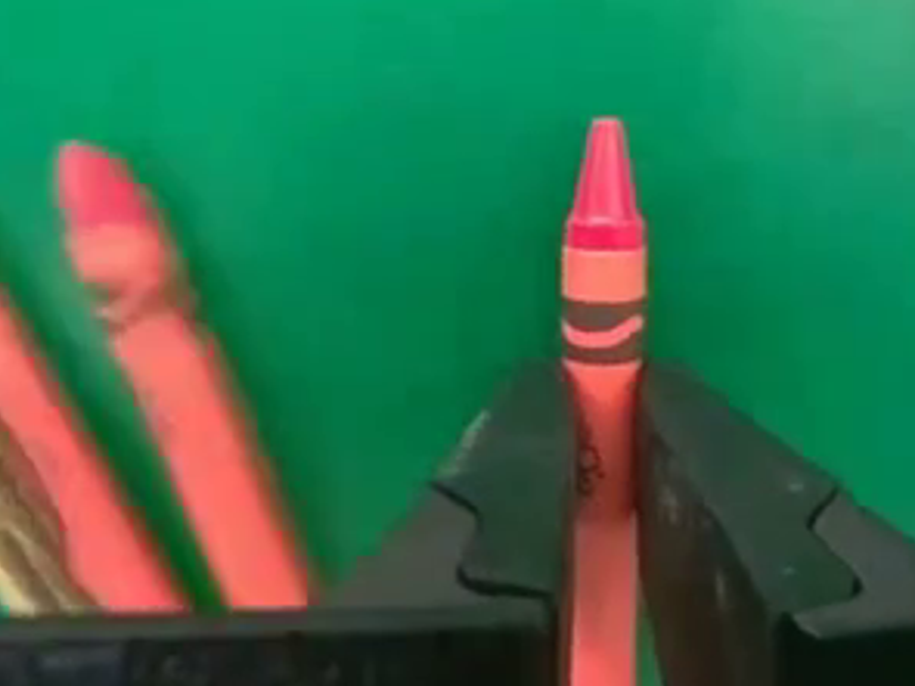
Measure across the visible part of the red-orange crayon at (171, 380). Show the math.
Physical size ≈ 1.0 cm
Endpoints: (138, 395), (221, 359)
Size in pixels = √((221 - 138)² + (395 - 359)²) = 90 px
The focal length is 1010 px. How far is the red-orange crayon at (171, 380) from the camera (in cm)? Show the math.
Distance from the camera = focal length × physical size / size in pixels = 1010 × 1.0 / 90 = 11.2 cm
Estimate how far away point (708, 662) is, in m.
0.07
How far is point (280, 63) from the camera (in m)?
0.11
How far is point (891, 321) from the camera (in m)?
0.11
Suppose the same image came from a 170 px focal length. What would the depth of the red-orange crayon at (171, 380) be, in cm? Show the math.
Distance from the camera = focal length × physical size / size in pixels = 170 × 1.0 / 90 = 1.9 cm
